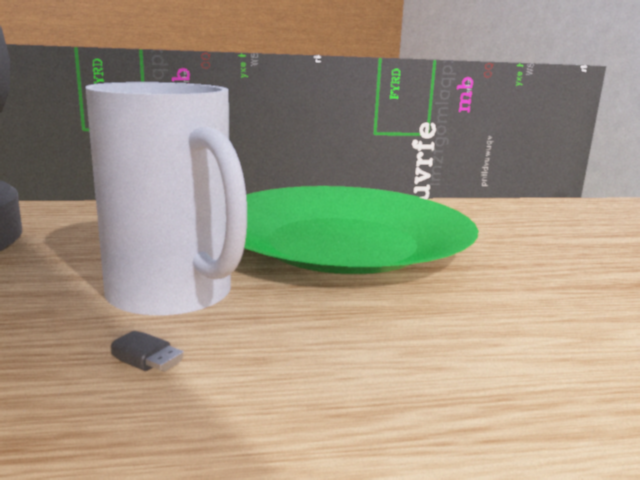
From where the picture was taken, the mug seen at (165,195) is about 0.283 metres away.
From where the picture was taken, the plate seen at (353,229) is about 0.440 metres away.
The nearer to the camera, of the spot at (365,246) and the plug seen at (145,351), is the plug seen at (145,351).
